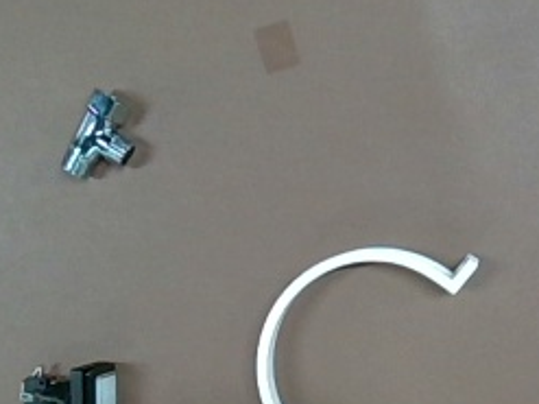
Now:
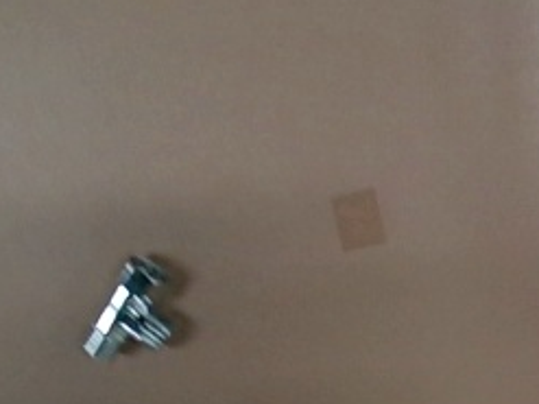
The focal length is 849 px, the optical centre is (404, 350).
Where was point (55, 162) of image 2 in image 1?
[32, 19]
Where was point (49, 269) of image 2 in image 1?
[31, 109]
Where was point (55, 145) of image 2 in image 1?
[31, 5]
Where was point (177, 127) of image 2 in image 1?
out of view
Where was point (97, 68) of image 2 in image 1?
out of view
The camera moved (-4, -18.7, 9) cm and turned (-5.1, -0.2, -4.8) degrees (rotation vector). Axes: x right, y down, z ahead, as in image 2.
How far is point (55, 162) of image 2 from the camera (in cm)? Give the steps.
In image 1: (32, 19)
Lens distortion: small
Without the rotation = (32, 19) rotated by (5.1, 0.2, 4.8) degrees = (53, -102)
Shift in y = -102 − 162 = -264 px
Pixels from centre = -102 − 350 = -452 px
Depth = (focal length × move down − pixels from centre × move ahead) ÷ shift = (849 × (-18.7) − (-452) × 9) ÷ (-264) = (-15876.3 − (-4068)) ÷ (-264) = -11808.3 ÷ (-264) = 44.7 cm
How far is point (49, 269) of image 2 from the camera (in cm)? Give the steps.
In image 1: (31, 109)
Lens distortion: small
Without the rotation = (31, 109) rotated by (5.1, 0.2, 4.8) degrees = (48, -6)
Shift in y = -6 − 269 = -275 px
Pixels from centre = -6 − 350 = -356 px
Depth = (focal length × move down − pixels from centre × move ahead) ÷ shift = (849 × (-18.7) − (-356) × 9) ÷ (-275) = (-15876.3 − (-3204)) ÷ (-275) = -12672.3 ÷ (-275) = 46.1 cm
